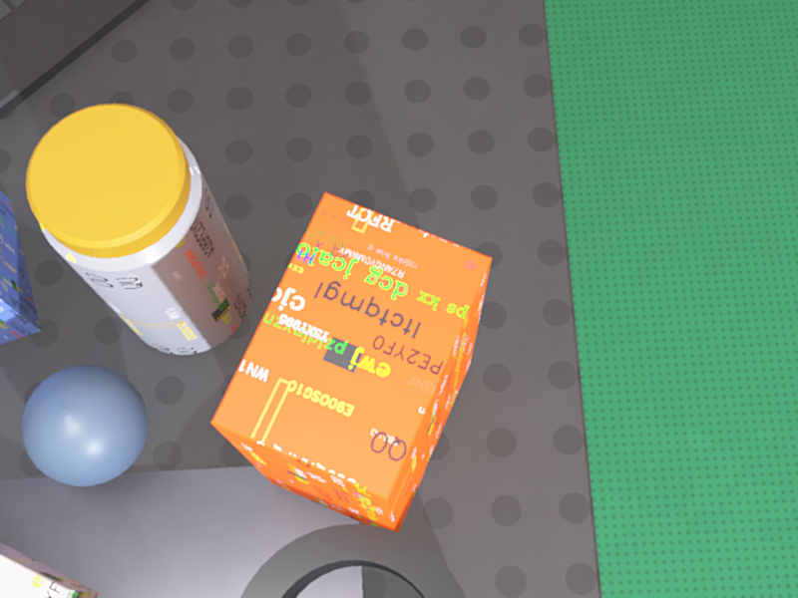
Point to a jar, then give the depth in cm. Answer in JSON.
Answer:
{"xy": [140, 225], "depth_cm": 37.0}

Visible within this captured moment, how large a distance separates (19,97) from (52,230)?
21.6 centimetres

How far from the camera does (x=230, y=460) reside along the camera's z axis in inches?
19.42

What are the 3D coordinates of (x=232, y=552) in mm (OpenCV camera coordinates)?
(-80, 122, 477)

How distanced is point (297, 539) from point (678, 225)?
3.649ft

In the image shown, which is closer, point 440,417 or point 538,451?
point 440,417

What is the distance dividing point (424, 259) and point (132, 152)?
0.396ft

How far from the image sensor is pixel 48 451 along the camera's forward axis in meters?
0.443

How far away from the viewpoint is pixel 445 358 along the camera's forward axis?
1.134 ft

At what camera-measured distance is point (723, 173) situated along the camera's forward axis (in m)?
1.452

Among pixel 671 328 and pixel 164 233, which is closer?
pixel 164 233

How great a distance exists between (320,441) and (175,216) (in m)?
0.108

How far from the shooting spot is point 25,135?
0.552 m

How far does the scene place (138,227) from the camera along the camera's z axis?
0.370 meters

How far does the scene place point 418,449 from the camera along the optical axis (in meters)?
0.383

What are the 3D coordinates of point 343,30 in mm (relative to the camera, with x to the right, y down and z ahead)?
(-32, -154, 570)

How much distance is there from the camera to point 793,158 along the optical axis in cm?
145.8

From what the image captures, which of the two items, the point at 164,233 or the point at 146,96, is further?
the point at 146,96
